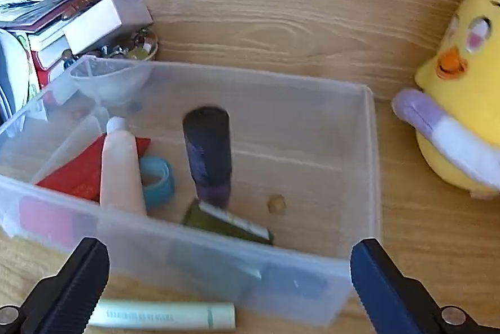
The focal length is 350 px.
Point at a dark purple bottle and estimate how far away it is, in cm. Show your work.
Position in the image: (207, 131)
Edge pixels: (188, 159), (231, 156)
Apparent size = sqrt((231 - 188)^2 + (159 - 156)^2) = 43 px
Actual size: about 2.4 cm
Depth = focal length * actual size / apparent size = 350 * 2.4 / 43 = 19.5 cm
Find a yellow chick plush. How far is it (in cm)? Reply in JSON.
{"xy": [489, 113], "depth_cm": 18.6}
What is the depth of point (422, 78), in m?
0.309
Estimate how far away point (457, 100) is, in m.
0.207
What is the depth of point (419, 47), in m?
0.315
